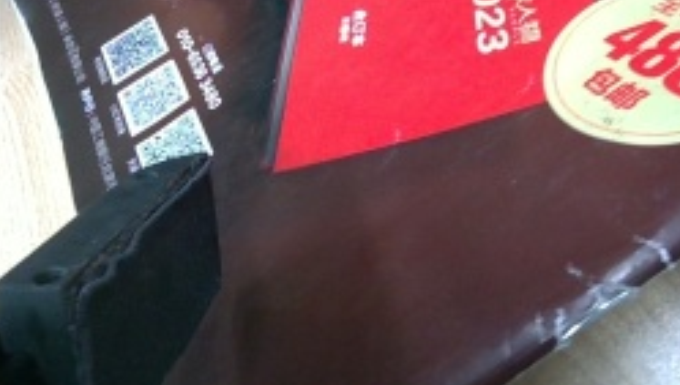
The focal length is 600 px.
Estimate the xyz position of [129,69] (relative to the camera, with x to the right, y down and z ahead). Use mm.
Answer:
(-52, -31, 154)

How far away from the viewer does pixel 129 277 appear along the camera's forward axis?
7.2 centimetres

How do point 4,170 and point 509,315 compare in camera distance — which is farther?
point 4,170

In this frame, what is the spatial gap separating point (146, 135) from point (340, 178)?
0.180 feet

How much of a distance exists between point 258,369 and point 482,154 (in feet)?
0.154

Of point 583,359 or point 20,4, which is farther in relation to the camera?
point 20,4

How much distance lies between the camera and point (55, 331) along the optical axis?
64 mm

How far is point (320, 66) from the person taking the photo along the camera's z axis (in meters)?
0.124

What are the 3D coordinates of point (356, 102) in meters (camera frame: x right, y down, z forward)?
(0.003, -0.017, 0.113)

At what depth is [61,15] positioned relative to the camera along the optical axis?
0.589 ft

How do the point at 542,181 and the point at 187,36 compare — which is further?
the point at 187,36

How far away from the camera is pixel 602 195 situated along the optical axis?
0.262 feet

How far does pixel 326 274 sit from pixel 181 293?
0.071 feet

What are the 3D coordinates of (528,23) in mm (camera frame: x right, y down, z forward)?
(34, -31, 102)

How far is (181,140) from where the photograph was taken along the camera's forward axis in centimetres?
13.0

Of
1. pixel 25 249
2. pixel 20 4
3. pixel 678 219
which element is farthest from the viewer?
pixel 20 4

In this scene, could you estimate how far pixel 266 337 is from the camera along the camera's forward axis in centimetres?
9.4

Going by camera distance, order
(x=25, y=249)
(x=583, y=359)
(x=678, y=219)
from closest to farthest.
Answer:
(x=678, y=219) → (x=583, y=359) → (x=25, y=249)

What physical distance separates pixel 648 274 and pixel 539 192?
19 mm

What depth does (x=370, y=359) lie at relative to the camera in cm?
8.5

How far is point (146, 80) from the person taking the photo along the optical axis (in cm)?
14.9

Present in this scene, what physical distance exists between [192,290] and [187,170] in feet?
0.055

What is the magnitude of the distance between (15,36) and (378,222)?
15.0 cm
